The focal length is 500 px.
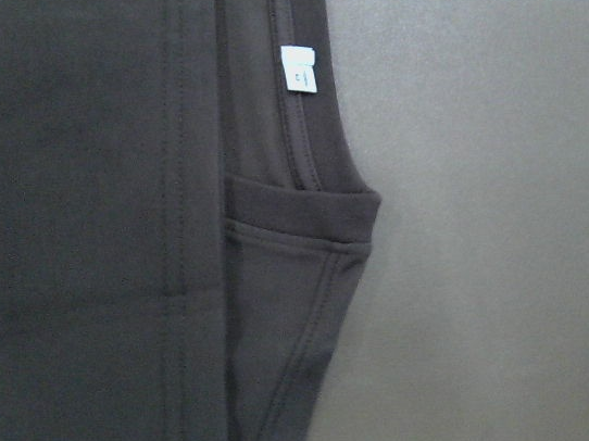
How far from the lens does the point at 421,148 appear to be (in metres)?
0.197

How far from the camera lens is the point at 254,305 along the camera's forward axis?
18.3 cm

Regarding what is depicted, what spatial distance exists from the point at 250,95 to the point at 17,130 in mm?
87

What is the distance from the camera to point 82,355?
0.580 ft

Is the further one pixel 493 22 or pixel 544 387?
pixel 493 22

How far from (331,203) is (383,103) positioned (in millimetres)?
47

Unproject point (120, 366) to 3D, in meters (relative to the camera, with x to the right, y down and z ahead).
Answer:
(-0.060, 0.051, 0.176)

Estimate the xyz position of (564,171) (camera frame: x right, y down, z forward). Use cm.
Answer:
(10.9, -2.0, 19.9)

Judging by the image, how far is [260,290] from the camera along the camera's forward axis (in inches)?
7.24

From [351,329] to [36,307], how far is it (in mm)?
112

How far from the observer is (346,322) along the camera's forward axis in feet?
0.604

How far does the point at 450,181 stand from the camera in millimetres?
195

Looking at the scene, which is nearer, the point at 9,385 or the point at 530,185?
the point at 9,385

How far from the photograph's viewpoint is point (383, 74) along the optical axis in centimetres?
20.2

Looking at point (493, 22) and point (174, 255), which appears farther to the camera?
point (493, 22)

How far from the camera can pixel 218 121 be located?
0.637 feet

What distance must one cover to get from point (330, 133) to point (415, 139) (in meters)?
0.034

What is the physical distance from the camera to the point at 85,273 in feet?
0.597

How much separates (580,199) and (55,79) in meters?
0.210

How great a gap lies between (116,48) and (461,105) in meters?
0.138

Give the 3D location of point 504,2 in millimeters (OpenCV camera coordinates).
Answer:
(89, -92, 210)
